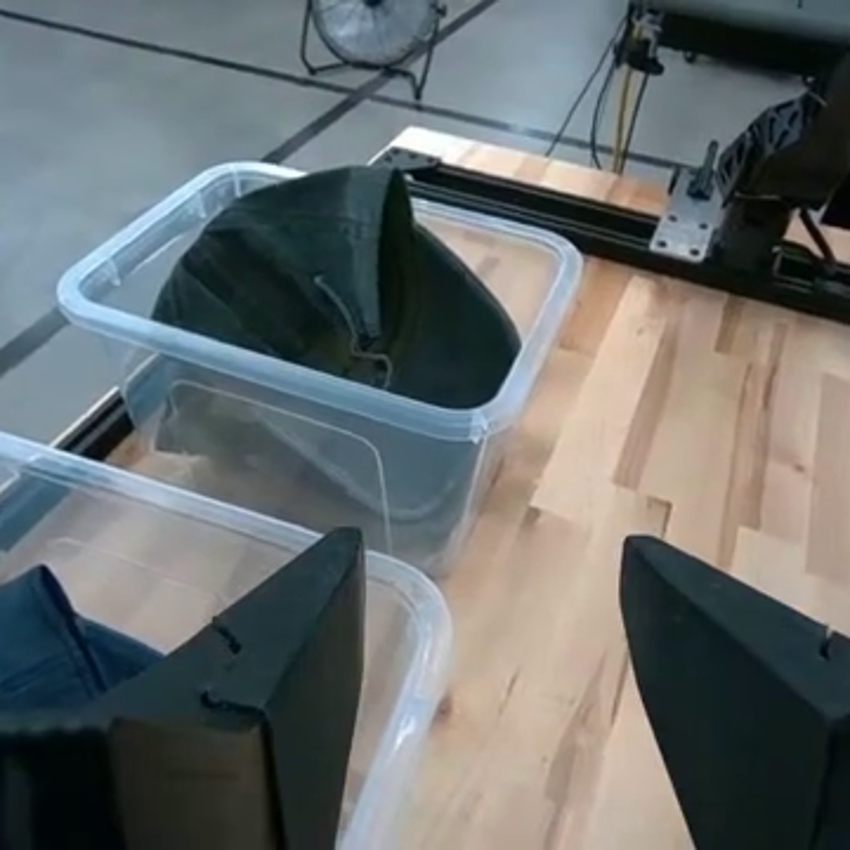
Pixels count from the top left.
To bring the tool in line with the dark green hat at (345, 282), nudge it left.
